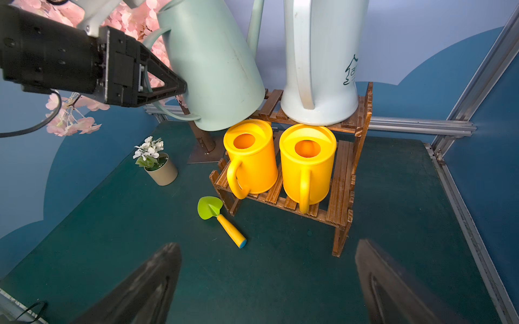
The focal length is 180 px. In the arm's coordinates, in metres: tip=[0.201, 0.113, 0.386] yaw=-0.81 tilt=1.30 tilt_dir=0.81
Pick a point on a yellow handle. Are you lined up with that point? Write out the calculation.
Yellow handle: at (218, 218)
Going straight down, the gripper lands: below the picture
Offset right in the picture ≈ -0.173 m
Offset up in the picture ≈ 0.227 m
Picture right, in the arm's axes = (cos(yaw), sin(yaw)) = (cos(-0.81), sin(-0.81)) = (0.689, -0.724)
Picture up, in the arm's axes = (-sin(yaw), cos(yaw)) = (0.724, 0.689)
Move = offset right × picture right + offset up × picture up = -0.173 × (0.689, -0.724) + 0.227 × (0.724, 0.689) = (0.045, 0.282) m
Goal = tip + move = (0.201, 0.113) + (0.045, 0.282) = (0.246, 0.395) m
Distance to move = √(0.045² + 0.282²) = 0.286 m
Lined up (within 0.02 m)? 0.286 ≥ 0.02, so no
